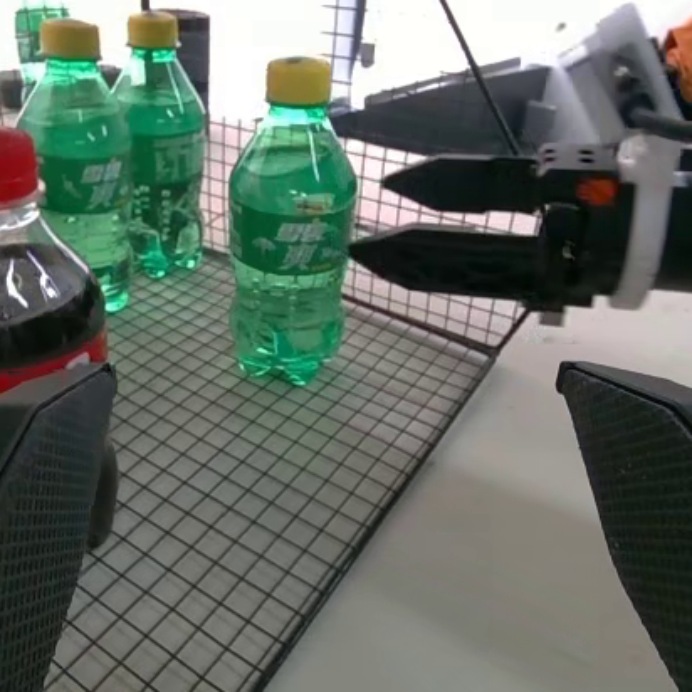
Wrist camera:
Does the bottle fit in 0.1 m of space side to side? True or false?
true
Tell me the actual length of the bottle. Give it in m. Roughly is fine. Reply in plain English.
A ruler laid along the bottle would read about 0.16 m.
